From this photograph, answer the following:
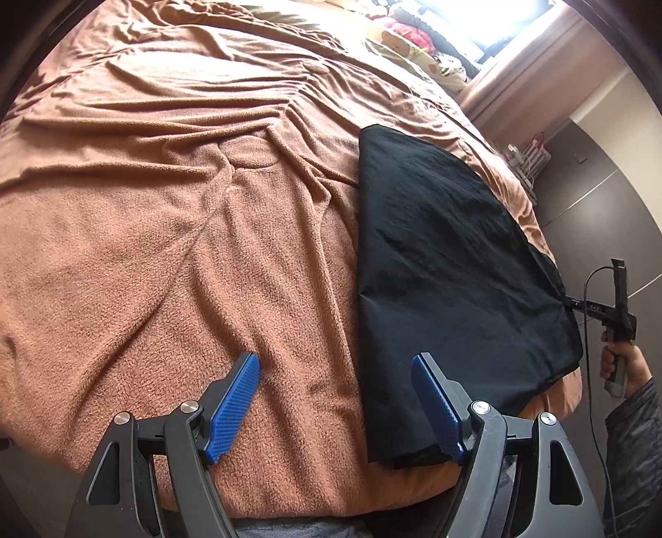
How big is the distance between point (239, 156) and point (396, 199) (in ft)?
0.456

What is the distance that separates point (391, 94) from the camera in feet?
1.404

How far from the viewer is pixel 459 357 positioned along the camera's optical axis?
0.157m

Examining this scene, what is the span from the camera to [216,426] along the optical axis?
64 millimetres

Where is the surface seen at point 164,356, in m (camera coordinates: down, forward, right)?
(0.034, 0.102, -0.082)

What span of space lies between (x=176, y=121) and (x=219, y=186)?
10.9 centimetres

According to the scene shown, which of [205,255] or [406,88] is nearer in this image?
[205,255]

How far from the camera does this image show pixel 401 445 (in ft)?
0.368

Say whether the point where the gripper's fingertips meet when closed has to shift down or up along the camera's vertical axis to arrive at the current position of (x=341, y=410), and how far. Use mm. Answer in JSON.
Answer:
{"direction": "down", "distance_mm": 34}

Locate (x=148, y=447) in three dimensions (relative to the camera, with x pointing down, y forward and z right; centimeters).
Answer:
(5.2, 5.4, -6.0)

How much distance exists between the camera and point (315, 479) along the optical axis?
10.2 cm

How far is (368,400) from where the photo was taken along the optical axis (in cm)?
13.2

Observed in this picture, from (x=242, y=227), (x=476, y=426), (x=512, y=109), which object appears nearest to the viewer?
(x=476, y=426)

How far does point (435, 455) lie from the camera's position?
115mm

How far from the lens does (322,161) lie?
0.231 meters

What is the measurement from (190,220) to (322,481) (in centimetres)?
16.7

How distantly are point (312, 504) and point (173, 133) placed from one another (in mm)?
283

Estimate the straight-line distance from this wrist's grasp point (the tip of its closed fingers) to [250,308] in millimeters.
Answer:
51

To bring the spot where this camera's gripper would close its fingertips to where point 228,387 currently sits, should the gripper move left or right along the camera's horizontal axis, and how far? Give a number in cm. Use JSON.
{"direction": "left", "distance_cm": 3.7}

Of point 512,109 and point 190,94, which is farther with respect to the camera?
point 512,109

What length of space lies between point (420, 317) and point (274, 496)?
139mm

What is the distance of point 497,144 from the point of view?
125.4 centimetres

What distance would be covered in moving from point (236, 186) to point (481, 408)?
0.660 feet

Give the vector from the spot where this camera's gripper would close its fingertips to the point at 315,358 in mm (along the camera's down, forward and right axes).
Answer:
(5, 10, -10)

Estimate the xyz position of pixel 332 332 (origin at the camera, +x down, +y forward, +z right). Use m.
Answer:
(0.027, 0.148, 0.000)

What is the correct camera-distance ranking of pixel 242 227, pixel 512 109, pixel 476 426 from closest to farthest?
pixel 476 426
pixel 242 227
pixel 512 109

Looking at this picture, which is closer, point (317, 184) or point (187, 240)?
point (187, 240)
